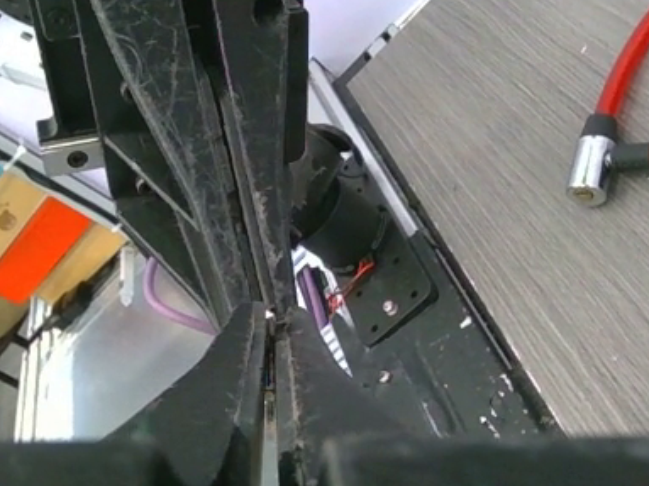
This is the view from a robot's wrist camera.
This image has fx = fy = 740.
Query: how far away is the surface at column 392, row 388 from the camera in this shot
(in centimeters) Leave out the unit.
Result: 52.0
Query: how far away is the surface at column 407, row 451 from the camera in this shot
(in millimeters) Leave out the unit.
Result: 34
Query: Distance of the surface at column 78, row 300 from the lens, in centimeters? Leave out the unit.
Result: 92.8
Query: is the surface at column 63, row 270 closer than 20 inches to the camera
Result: no
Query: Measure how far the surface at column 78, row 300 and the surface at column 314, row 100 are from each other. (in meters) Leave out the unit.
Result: 0.405
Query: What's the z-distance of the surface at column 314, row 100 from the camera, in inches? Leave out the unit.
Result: 31.1
